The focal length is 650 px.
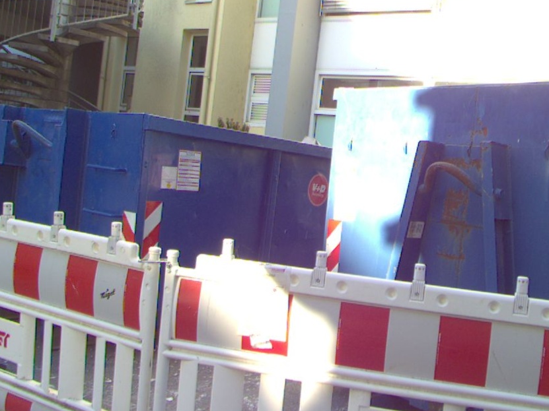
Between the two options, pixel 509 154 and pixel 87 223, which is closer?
pixel 509 154

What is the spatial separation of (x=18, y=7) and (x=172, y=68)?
10.1 feet

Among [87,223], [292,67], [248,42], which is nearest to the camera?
[87,223]

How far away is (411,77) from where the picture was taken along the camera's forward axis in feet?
36.4

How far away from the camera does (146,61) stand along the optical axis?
13.7m

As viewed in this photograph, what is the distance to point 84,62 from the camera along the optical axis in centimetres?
1552

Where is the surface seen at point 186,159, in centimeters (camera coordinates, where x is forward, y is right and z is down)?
(496, -63, -33)

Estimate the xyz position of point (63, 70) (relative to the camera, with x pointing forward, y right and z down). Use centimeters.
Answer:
(1172, -354, -221)

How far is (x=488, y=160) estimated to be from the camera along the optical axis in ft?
11.2

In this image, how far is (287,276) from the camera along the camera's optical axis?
5911mm

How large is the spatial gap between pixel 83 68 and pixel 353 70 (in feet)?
22.5

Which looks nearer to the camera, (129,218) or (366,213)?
(366,213)

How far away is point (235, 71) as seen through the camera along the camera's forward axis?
42.5 feet

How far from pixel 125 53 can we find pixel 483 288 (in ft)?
40.1

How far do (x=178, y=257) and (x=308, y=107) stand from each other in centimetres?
777

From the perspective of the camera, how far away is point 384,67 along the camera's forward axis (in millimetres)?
11441

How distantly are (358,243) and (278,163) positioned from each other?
148 centimetres

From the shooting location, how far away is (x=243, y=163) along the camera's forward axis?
5381 mm

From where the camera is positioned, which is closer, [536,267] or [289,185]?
[536,267]

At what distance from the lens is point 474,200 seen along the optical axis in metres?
3.68

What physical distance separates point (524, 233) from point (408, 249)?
72 cm

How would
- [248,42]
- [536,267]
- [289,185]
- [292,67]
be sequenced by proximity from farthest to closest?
[248,42]
[292,67]
[289,185]
[536,267]

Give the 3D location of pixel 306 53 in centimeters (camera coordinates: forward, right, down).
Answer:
(1206, 62, -271)
